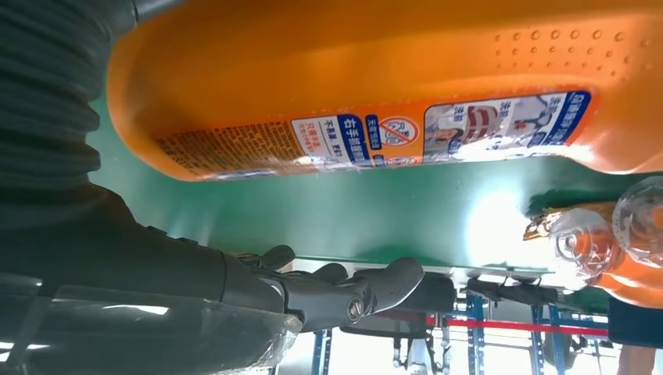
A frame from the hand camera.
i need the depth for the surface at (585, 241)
0.318 m
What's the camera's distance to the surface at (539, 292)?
0.857 m
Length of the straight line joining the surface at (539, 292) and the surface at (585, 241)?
0.650 m
